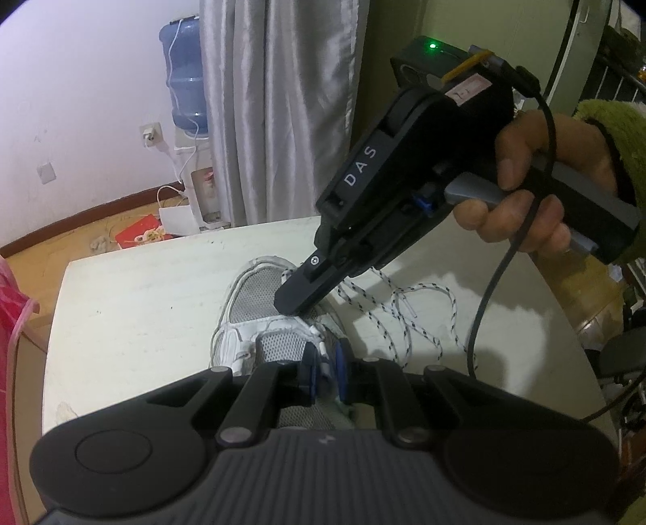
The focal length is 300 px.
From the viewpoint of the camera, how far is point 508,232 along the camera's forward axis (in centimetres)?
14.3

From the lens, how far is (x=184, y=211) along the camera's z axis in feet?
3.577

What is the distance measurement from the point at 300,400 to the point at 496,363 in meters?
0.240

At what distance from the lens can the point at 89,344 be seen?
0.208m

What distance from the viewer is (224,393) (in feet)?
0.271

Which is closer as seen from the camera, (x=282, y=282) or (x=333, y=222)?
(x=333, y=222)

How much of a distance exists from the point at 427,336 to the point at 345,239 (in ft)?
0.497

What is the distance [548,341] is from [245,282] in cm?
32.7

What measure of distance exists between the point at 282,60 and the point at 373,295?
1.953 feet

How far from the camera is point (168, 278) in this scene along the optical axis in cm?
27.4

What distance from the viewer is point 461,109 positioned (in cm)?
12.7

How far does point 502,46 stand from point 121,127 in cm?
133.8

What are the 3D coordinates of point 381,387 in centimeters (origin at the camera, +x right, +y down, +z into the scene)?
(1.6, 3.3, 8.2)

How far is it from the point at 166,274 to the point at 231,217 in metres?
0.789

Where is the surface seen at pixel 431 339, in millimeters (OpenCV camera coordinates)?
(97, 60, 262)

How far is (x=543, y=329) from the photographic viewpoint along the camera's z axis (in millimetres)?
283

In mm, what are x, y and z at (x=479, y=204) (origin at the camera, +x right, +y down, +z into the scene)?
(86, -38, 149)

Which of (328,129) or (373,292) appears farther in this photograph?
(328,129)

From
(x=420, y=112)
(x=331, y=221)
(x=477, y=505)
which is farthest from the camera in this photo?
(x=331, y=221)

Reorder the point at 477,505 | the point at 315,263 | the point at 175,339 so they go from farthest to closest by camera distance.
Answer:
the point at 175,339 → the point at 315,263 → the point at 477,505

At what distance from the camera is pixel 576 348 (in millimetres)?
269

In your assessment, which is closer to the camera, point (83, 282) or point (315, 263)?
point (315, 263)

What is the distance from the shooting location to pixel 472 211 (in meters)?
0.152
